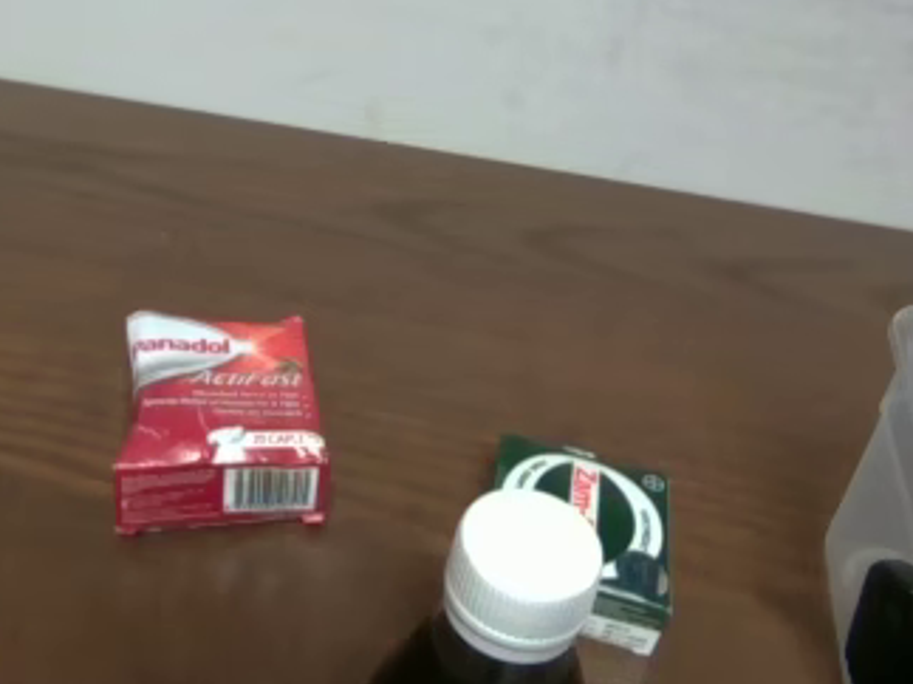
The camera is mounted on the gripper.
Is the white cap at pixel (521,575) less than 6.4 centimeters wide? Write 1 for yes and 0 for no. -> 1
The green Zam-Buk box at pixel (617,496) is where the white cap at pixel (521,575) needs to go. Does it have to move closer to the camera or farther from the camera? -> farther
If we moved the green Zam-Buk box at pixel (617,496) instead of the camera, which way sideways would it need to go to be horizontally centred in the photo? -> left
